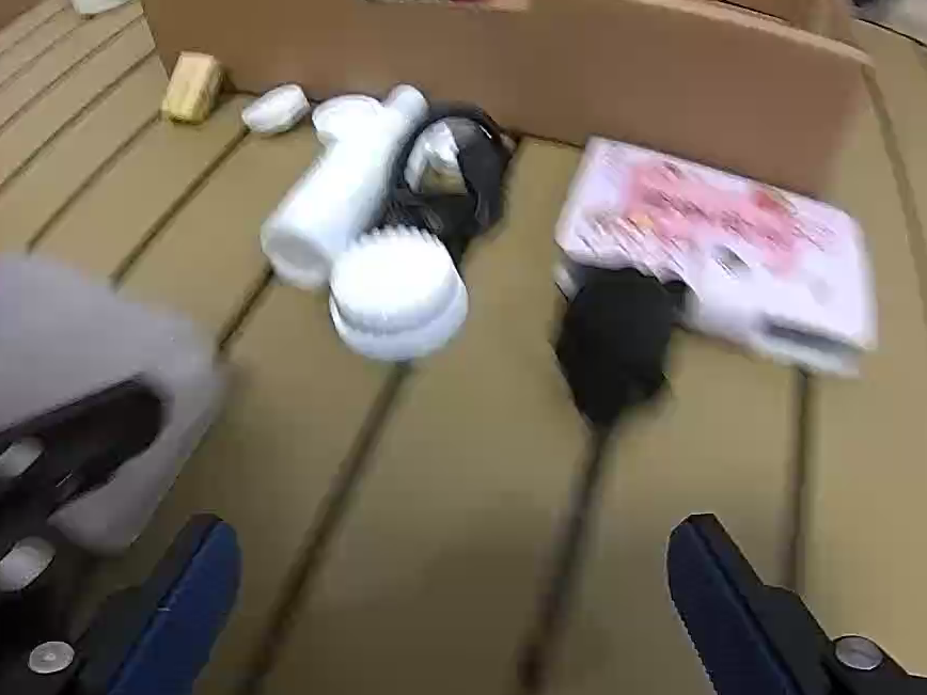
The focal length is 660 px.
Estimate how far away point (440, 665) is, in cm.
13.8
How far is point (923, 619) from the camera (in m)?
0.134
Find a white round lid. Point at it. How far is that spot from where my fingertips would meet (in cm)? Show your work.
Where the fingertips would meet: pixel (458, 526), depth: about 12.9 cm
White round lid: pixel (397, 291), depth: about 18.5 cm
Ahead = object depth - fingertip depth = 18.5 - 12.9 = 5.6 cm
Right of the fingertips: about -1.7 cm
Down from the fingertips: about -5.1 cm
Total distance = sqrt(ahead^2 + right^2 + down^2) = sqrt(5.6^2 + (-1.7)^2 + (-5.1)^2) = 7.8 cm
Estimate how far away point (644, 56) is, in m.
0.208
